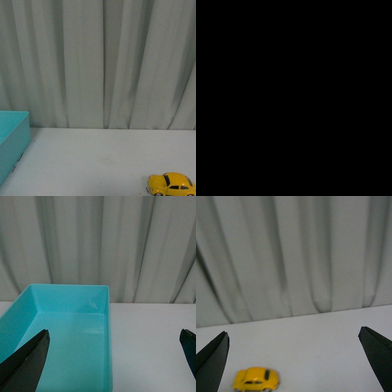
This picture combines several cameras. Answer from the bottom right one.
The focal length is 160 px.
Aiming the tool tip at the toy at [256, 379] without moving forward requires 47 mm left and 267 mm down.
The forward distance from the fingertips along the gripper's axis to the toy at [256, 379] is 140 mm.
